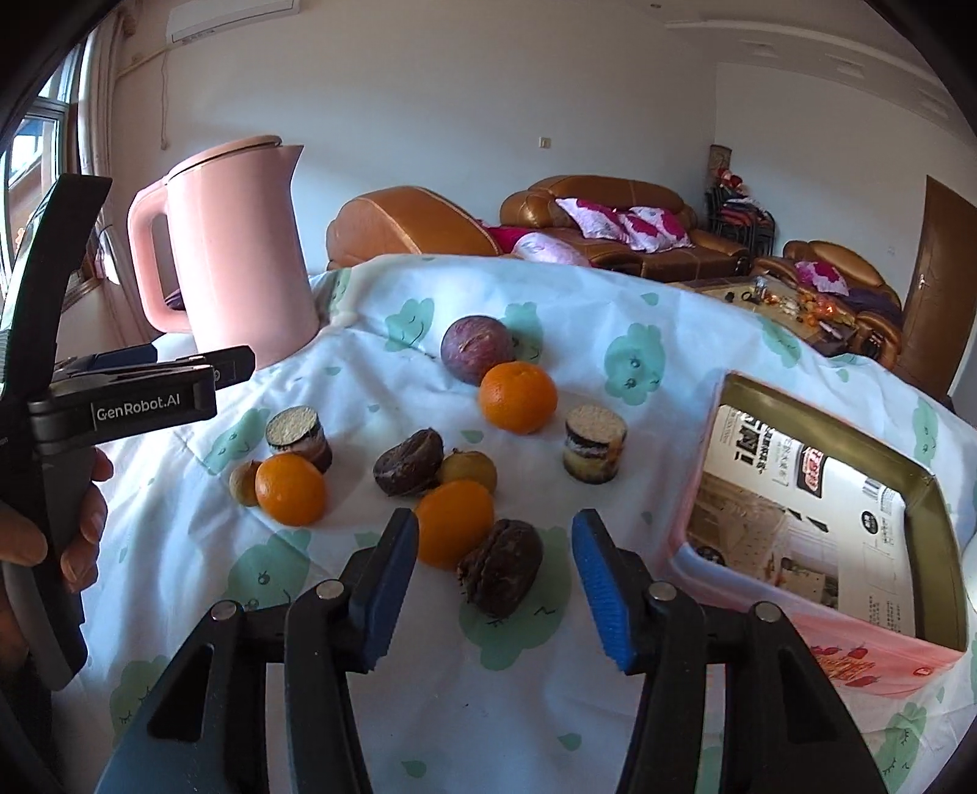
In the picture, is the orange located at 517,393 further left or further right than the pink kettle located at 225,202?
right
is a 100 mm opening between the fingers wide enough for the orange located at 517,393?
yes
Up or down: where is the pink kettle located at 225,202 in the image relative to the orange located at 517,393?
up
